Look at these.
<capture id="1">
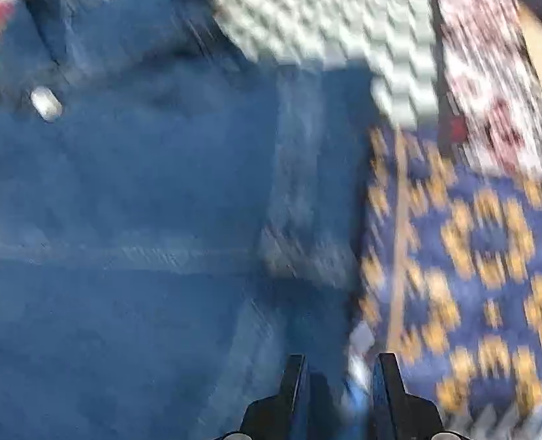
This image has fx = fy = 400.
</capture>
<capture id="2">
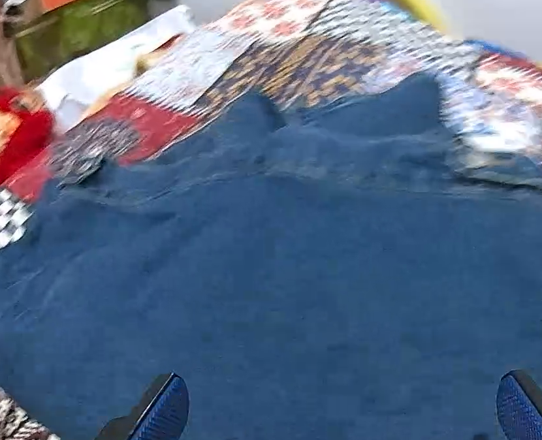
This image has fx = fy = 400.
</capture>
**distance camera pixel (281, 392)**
0.175 m

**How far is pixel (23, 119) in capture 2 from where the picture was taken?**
0.567 m

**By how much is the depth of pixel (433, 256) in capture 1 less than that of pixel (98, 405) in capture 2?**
0.034 m

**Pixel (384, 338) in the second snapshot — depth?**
0.180 m

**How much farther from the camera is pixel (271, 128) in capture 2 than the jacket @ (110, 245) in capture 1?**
0.124 m

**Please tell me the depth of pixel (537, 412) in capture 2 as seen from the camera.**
0.072 m

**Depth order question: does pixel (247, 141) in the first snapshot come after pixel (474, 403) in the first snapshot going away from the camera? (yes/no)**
yes

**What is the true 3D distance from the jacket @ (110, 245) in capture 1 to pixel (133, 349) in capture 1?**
0.055 m

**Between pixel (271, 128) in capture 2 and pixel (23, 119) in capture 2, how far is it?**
0.505 m

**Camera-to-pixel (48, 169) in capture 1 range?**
0.228 m

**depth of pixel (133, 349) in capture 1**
0.149 m

